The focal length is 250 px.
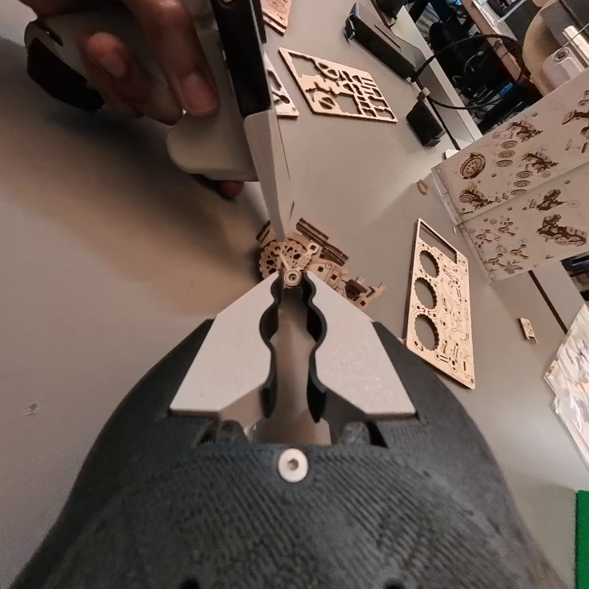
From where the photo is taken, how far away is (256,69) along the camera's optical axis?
0.103 meters

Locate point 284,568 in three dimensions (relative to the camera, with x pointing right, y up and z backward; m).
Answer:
(-0.001, -0.042, -0.038)

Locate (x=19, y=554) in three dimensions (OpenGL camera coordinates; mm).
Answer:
(-98, -93, -88)

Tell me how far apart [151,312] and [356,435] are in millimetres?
121

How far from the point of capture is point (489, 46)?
129.5 cm

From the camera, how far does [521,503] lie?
20.9 centimetres

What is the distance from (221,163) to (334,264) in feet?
0.284

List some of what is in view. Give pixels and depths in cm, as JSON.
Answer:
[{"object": "model", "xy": [331, 264], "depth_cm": 15.8}, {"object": "black adapter", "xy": [424, 124], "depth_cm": 36.5}]

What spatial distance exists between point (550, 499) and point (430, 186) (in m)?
0.358

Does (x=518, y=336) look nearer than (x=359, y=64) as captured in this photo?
Yes

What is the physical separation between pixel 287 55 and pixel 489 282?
36.2 cm

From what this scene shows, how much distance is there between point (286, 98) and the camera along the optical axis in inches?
9.85

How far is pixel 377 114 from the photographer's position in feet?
1.119

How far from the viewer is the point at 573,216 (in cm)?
27.0

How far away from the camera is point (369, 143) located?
30.3 cm

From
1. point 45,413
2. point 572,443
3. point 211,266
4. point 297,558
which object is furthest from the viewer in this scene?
point 572,443

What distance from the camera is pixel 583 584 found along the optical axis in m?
0.201

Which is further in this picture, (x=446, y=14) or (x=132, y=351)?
(x=446, y=14)
